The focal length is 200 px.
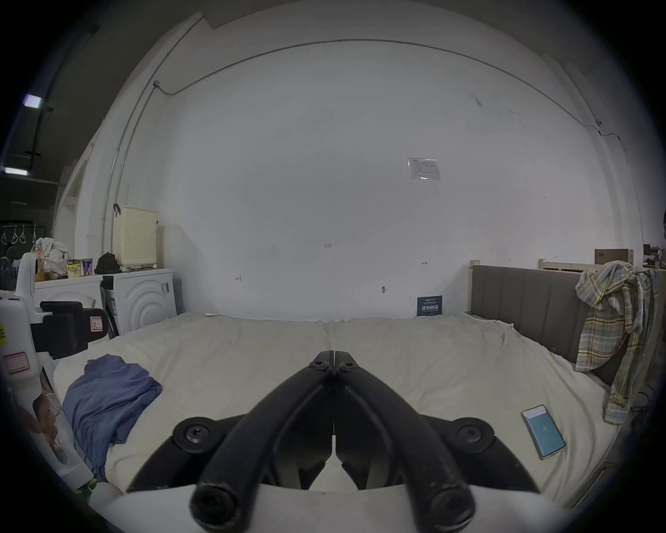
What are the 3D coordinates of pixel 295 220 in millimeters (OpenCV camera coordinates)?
(-245, -301, 1240)

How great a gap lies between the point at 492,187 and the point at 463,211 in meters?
0.365

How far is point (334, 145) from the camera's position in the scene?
3.902 ft

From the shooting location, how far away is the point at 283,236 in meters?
1.251

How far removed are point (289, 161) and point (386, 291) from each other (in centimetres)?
109.4

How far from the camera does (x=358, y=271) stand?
1.206 metres

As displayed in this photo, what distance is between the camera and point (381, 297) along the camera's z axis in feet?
3.919

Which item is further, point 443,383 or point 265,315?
point 265,315

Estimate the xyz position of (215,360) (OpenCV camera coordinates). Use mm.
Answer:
(-442, 351, 605)

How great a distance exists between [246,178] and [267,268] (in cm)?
68.2

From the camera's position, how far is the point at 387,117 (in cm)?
113.1

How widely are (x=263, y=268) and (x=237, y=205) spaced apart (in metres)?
0.506

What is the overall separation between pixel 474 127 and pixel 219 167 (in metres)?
2.091

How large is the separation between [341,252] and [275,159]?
0.819 metres

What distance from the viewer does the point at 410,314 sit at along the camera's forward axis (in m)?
1.176

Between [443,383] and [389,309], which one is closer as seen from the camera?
[443,383]

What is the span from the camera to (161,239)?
137.8 centimetres

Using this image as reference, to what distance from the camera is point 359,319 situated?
109.8 cm

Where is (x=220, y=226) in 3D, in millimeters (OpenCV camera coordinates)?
(-844, -304, 1303)

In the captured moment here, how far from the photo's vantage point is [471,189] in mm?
1092

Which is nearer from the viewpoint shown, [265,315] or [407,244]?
[407,244]
